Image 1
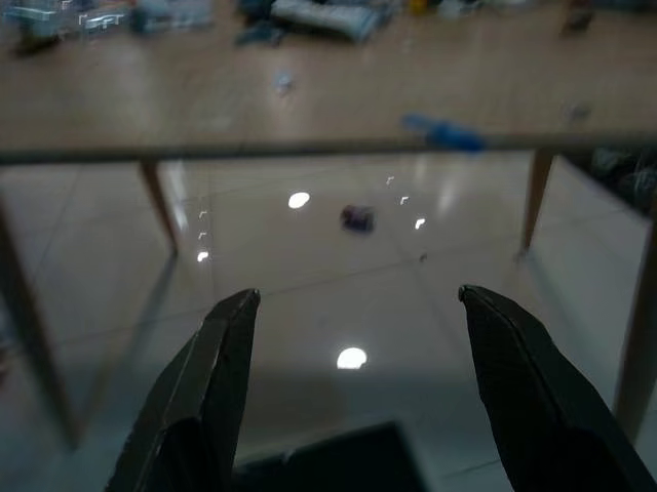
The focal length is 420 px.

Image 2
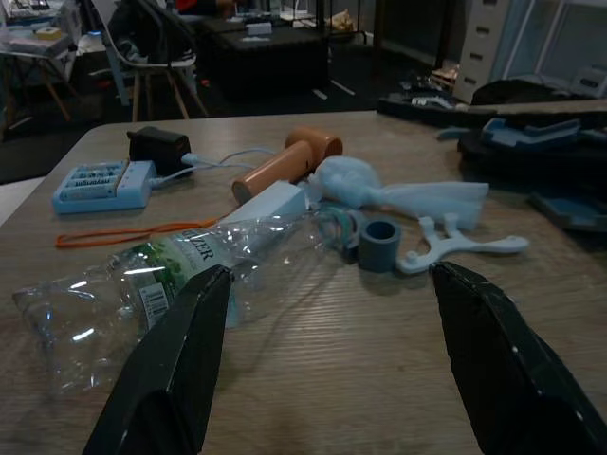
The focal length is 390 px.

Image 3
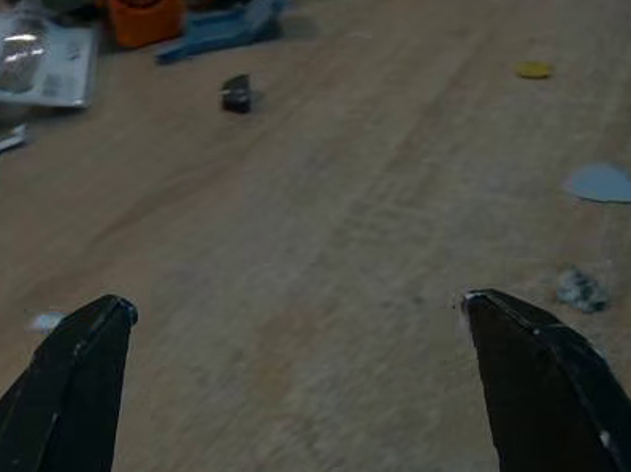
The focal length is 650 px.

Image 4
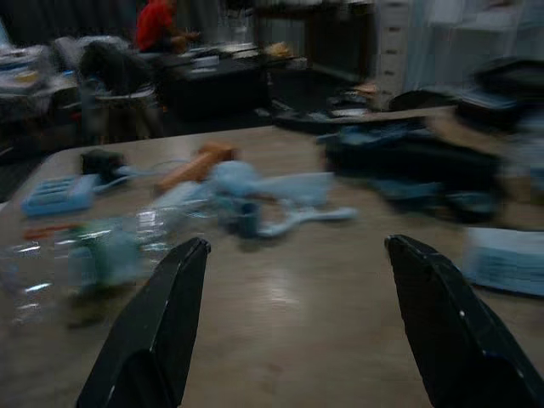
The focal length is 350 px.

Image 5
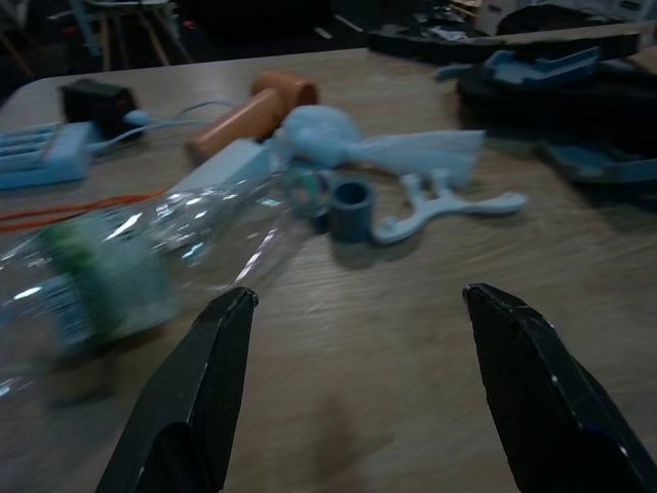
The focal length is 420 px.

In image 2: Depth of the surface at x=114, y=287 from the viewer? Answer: 7.7 in or so.
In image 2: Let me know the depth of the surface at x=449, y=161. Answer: Maybe 16.6 in.
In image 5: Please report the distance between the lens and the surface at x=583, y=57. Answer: The camera is 13.8 in from the surface at x=583, y=57.
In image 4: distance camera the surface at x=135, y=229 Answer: Estimated at 12.8 in.
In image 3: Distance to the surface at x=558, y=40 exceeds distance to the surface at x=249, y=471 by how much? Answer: 8.8 in farther.
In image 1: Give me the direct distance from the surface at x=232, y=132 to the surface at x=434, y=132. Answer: Roughly 7.2 in.
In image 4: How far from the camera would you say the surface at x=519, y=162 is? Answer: About 16.0 in.
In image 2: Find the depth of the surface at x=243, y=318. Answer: The camera is 10.0 in from the surface at x=243, y=318.
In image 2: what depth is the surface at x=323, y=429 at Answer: 7.7 in.
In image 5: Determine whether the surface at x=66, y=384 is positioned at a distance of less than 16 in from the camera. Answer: yes
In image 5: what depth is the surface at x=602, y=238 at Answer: Depth: 10.2 in.
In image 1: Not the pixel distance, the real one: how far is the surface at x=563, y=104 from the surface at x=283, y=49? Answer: Roughly 15.2 in in a straight line.
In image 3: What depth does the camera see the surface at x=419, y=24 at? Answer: 20.1 in.
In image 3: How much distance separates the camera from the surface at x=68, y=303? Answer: Approximately 12.5 in.
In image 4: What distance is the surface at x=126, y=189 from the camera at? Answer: Maybe 18.7 in.
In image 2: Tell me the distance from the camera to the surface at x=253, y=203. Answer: 12.7 in.
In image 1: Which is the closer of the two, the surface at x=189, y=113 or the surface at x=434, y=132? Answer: That's the surface at x=434, y=132.
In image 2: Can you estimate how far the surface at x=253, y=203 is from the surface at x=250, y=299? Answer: They're about 3.5 in apart.
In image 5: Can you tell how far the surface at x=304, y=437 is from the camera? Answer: Estimated at 7.2 in.
